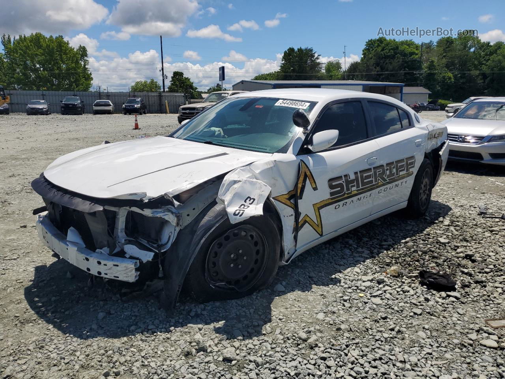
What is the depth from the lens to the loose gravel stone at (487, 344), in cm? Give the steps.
Edges: (479, 342), (498, 345)
Real span across the line of sight ~ 13.8 cm
Span in the image = sqrt((498 - 479)**2 + (345 - 342)**2) = 19 px
Focal length ~ 400 px
Distance from the camera = focal length * real span / span in the image = 400 * 13.8 / 19 = 290.5 cm
